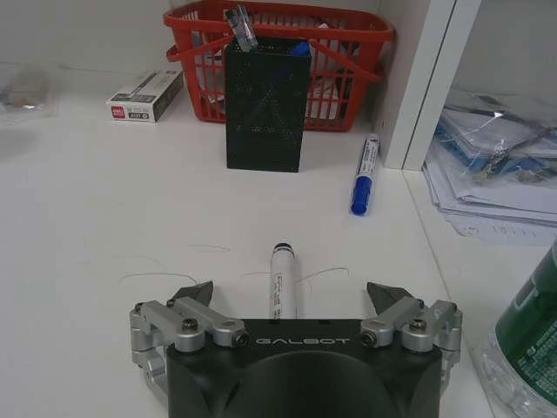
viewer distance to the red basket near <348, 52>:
366 millimeters
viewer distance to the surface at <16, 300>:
198 millimeters
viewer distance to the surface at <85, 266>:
220 millimeters
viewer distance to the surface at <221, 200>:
278 millimeters
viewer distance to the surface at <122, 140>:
351 millimeters
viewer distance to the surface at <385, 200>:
293 millimeters
